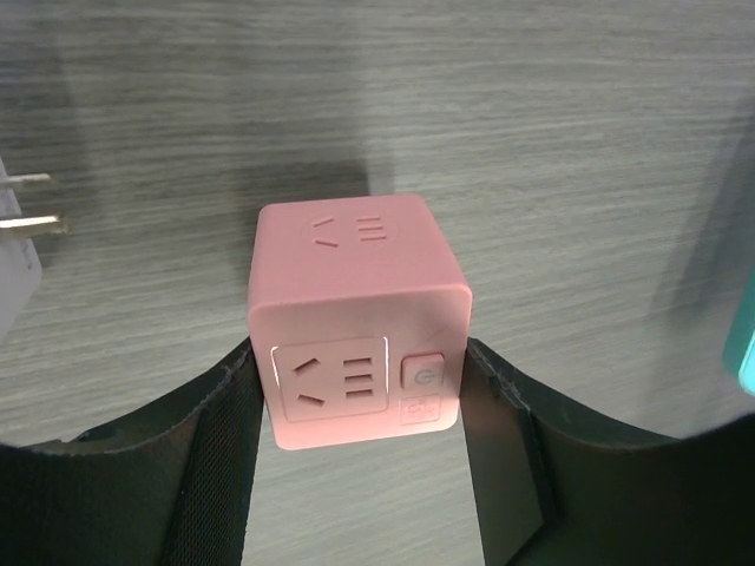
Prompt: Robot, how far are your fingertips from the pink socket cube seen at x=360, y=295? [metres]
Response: 0.040 metres

